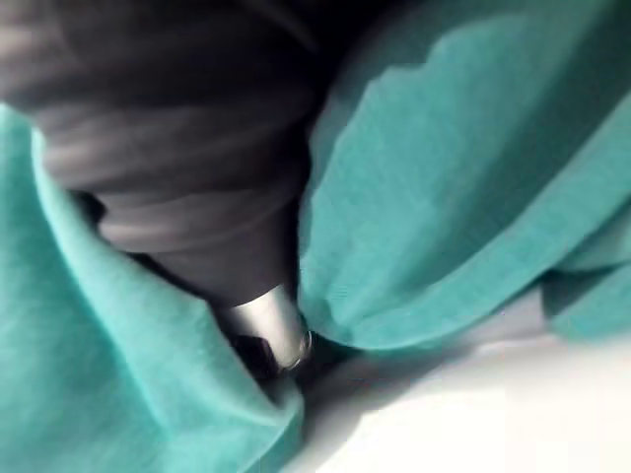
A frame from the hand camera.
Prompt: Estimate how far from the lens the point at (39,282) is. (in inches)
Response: Estimated at 2.6 in.

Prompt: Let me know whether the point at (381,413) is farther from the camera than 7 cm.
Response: Yes

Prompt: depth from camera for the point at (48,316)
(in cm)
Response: Depth: 6.8 cm.

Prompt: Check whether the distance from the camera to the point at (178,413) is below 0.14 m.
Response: Yes

